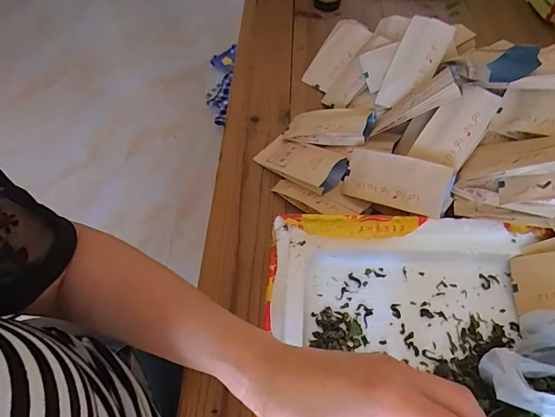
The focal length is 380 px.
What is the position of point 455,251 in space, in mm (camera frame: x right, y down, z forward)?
(168, 41, 344)

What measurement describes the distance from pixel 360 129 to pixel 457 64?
0.12 metres

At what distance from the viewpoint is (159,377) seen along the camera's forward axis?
36.3cm

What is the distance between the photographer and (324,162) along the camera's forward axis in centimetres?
41.5

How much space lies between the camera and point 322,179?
410 mm

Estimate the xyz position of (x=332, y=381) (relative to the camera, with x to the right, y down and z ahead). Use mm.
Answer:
(30, 94, 205)

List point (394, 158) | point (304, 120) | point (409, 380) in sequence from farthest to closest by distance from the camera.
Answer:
point (304, 120), point (394, 158), point (409, 380)

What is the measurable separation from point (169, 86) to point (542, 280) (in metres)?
1.26

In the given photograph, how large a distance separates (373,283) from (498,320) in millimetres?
112

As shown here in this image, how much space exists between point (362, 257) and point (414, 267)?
51 mm

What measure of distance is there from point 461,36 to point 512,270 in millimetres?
316

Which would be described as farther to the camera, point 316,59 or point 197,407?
point 316,59

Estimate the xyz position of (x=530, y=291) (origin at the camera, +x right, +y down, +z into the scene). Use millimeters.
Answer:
(222, 73, 316)

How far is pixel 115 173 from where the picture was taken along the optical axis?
4.776 feet

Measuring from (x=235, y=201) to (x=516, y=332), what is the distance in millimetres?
308

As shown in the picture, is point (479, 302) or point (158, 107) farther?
point (158, 107)

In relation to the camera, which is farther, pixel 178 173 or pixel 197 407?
pixel 178 173

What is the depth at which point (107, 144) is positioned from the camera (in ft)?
4.72

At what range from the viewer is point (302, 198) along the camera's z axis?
412 millimetres

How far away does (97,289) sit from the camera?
0.29 metres

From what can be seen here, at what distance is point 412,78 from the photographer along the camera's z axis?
0.43 metres

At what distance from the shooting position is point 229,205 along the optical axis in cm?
43.5

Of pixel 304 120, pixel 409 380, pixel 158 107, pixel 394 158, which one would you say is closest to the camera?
pixel 409 380
